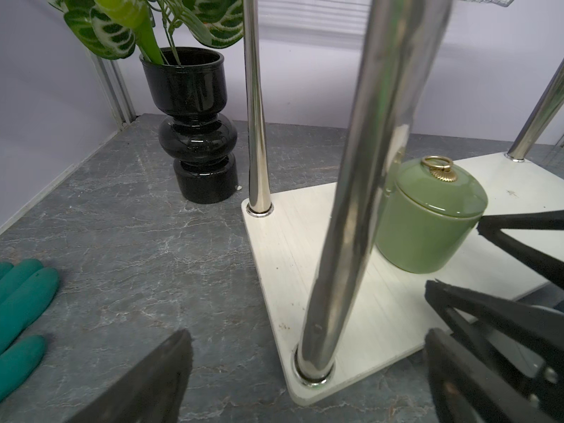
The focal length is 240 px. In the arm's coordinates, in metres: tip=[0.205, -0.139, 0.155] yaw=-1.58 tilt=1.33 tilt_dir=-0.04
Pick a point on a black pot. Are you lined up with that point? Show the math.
Black pot: pixel (197, 133)
Going straight down, the gripper lands at: (288, 399)
Gap right in the picture ~ -0.131 m
Gap up in the picture ~ 0.254 m
Picture right, in the arm's axes = (cos(yaw), sin(yaw)) = (cos(-1.58), sin(-1.58)) = (-0.009, -1.000)
Picture up, in the arm's axes = (-sin(yaw), cos(yaw)) = (1.000, -0.009)
Move = gap right * picture right + gap up * picture up = -0.131 * (-0.009, -1.000) + 0.254 * (1.000, -0.009) = (0.255, 0.129) m
New position = tip + move = (0.205, -0.139) + (0.255, 0.129) = (0.460, -0.010) m
Length of the move = sqrt(0.255**2 + 0.129**2) = 0.286 m
Lined up (within 0.02 m)? 0.286 >= 0.02, so no
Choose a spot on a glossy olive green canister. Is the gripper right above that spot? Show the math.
Glossy olive green canister: pixel (437, 200)
Going straight down, the gripper lands at: (288, 399)
Gap right in the picture ~ 0.103 m
Gap up in the picture ~ 0.101 m
Picture right, in the arm's axes = (cos(yaw), sin(yaw)) = (cos(-1.58), sin(-1.58)) = (-0.009, -1.000)
Picture up, in the arm's axes = (-sin(yaw), cos(yaw)) = (1.000, -0.009)
Move = gap right * picture right + gap up * picture up = 0.103 * (-0.009, -1.000) + 0.101 * (1.000, -0.009) = (0.100, -0.104) m
New position = tip + move = (0.205, -0.139) + (0.100, -0.104) = (0.305, -0.243) m
Length of the move = sqrt(0.100**2 + (-0.104)**2) = 0.144 m
Lined up (within 0.02 m)? 0.144 >= 0.02, so no
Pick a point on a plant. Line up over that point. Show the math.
Plant: pixel (117, 36)
Going straight down, the gripper lands at: (288, 399)
Gap right in the picture ~ -0.156 m
Gap up in the picture ~ 0.190 m
Picture right, in the arm's axes = (cos(yaw), sin(yaw)) = (cos(-1.58), sin(-1.58)) = (-0.009, -1.000)
Picture up, in the arm's axes = (-sin(yaw), cos(yaw)) = (1.000, -0.009)
Move = gap right * picture right + gap up * picture up = -0.156 * (-0.009, -1.000) + 0.190 * (1.000, -0.009) = (0.191, 0.154) m
New position = tip + move = (0.205, -0.139) + (0.191, 0.154) = (0.396, 0.015) m
Length of the move = sqrt(0.191**2 + 0.154**2) = 0.245 m
Lined up before moving (within 0.02 m)? 0.245 >= 0.02, so no
